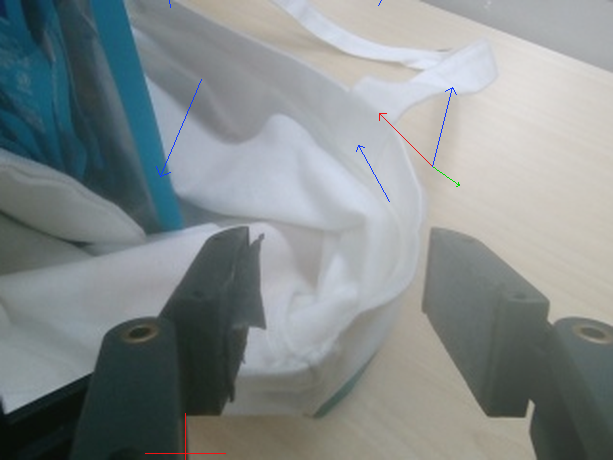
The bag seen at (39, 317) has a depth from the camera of 16.3 cm.
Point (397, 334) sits 19.8 cm from the camera.
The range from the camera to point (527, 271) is 22.6 cm.
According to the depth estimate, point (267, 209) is 18.7 cm from the camera.
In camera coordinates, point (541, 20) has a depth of 174.6 cm.
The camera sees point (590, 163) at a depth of 27.8 cm.
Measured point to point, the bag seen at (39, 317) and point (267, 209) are 10.2 cm apart.
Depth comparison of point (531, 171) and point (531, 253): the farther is point (531, 171).
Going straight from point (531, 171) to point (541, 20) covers 189.2 cm.
